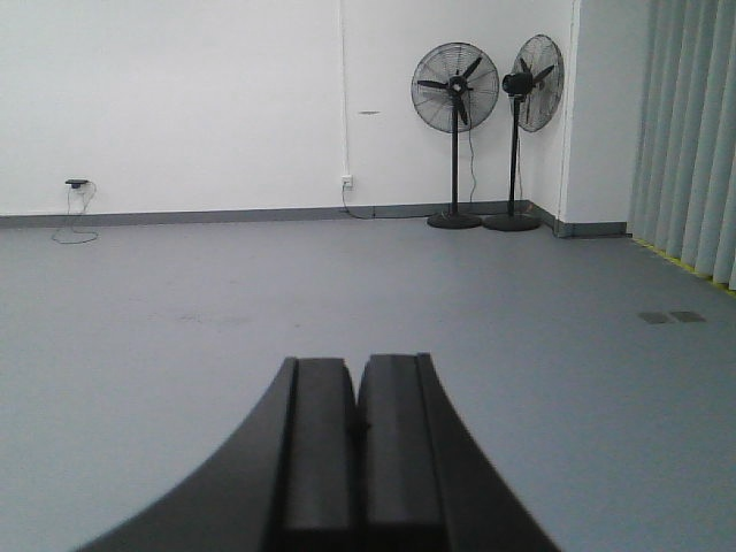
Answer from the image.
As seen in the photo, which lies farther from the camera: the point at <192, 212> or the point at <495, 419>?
point at <192, 212>

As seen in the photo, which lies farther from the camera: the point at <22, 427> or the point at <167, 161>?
point at <167, 161>

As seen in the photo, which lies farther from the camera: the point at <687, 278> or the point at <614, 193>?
point at <614, 193>

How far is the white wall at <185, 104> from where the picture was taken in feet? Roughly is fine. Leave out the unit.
14

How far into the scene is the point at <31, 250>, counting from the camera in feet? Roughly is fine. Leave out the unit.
13

